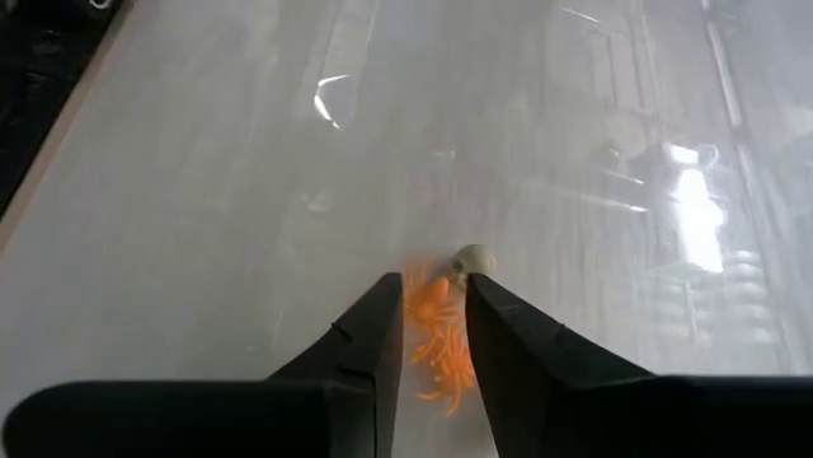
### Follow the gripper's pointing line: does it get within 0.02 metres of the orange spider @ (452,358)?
No.

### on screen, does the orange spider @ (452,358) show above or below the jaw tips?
Below.

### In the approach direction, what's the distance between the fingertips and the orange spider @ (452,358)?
1.4 centimetres.

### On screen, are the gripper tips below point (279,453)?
No.

